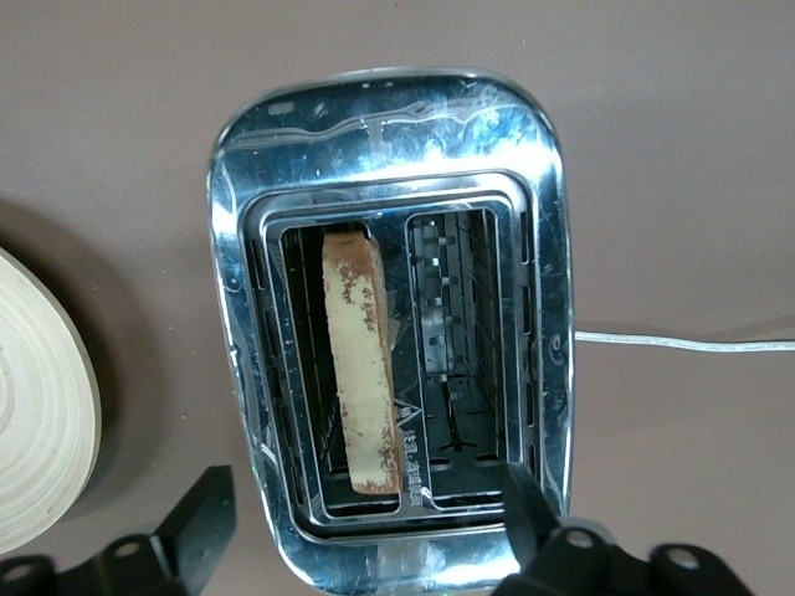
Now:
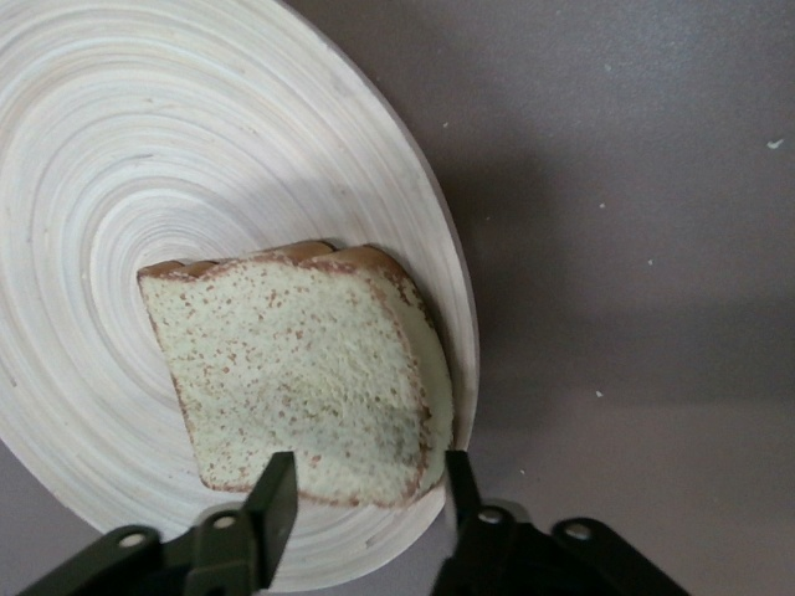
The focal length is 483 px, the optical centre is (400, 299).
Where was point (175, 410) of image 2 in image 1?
out of view
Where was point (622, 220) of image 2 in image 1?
[180, 334]
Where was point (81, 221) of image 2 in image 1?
out of view
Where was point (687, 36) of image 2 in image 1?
[192, 262]
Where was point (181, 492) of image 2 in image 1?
out of view
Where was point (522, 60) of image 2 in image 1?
[127, 263]
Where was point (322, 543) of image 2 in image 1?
[21, 519]
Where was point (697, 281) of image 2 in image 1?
[215, 361]
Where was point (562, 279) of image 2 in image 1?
[158, 360]
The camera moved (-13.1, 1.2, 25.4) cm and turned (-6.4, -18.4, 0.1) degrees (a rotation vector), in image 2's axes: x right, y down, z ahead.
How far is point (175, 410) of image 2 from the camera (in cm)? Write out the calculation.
Match in image 1: out of view, so can't triangulate
Depth ≈ 26.8 cm
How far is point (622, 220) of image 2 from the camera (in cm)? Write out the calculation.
Match in image 1: (180, 334)
Lens distortion: small
With the camera's turn undone = (180, 334) rotated by (6.4, 18.4, -0.1) degrees = (349, 279)
Shift in x = 349 − 622 = -273 px
Pixels from centre = 349 − 400 = -51 px
Depth = (focal length × move right − pixels from centre × move ahead) / shift = (483 × (-13.1) − (-51) × 25.4) / (-273) = (-6327.3 − (-1295.4)) / (-273) = -5031.9 / (-273) = 18.4 cm
